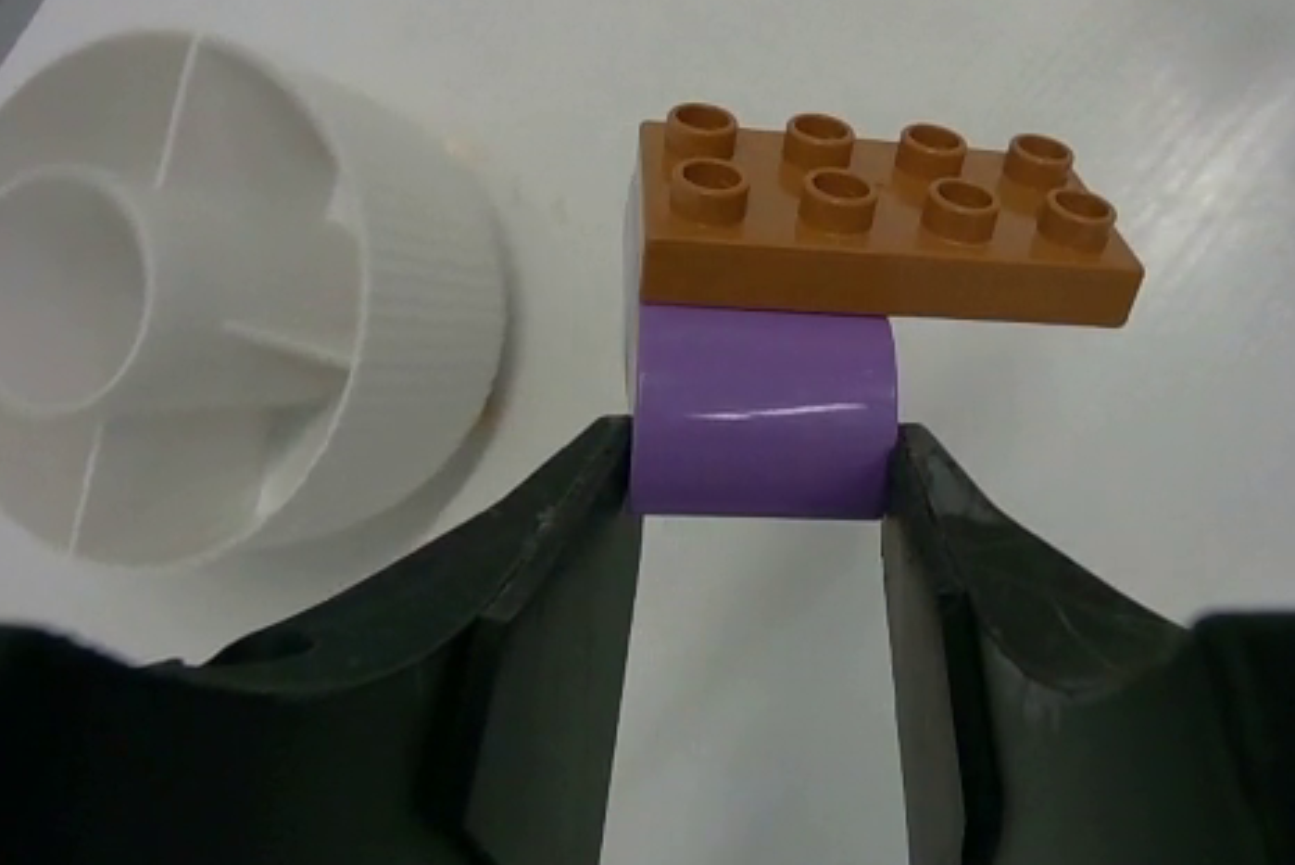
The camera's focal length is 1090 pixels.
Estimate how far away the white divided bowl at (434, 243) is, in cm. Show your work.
Real size ≈ 14.4 cm
Edge pixels: (116, 563), (306, 75)
Size in the image = √((306 - 116)² + (563 - 75)²) = 524 px
Depth = focal length × real size / size in the image = 1090 × 14.4 / 524 = 30.0 cm
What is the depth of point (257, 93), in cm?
30.4
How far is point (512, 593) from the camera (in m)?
0.089
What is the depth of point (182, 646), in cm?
39.2
